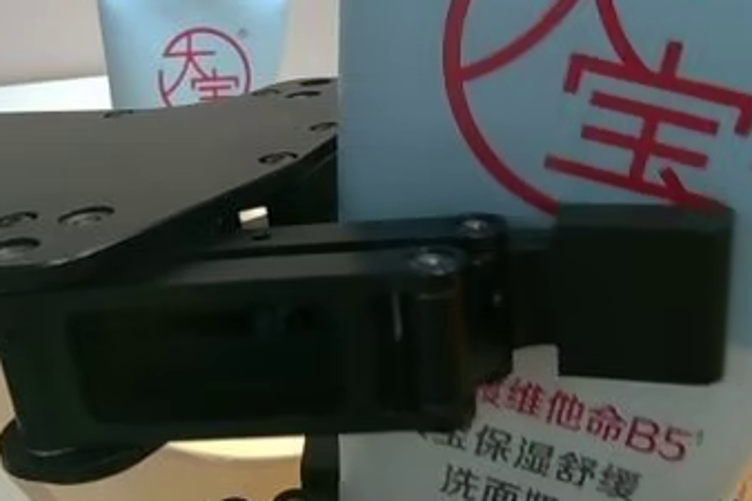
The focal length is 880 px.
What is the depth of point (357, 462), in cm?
11.8
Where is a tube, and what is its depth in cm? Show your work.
Position in the image: (185, 38)
Opposite edges: (105, 41), (283, 41)
Size in the image = 283 − 105 = 178 px
True size ≈ 6.9 cm
Distance = focal length × true size / size in the image = 880 × 6.9 / 178 = 34.1 cm
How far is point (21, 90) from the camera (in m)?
0.705
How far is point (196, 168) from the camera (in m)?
0.108
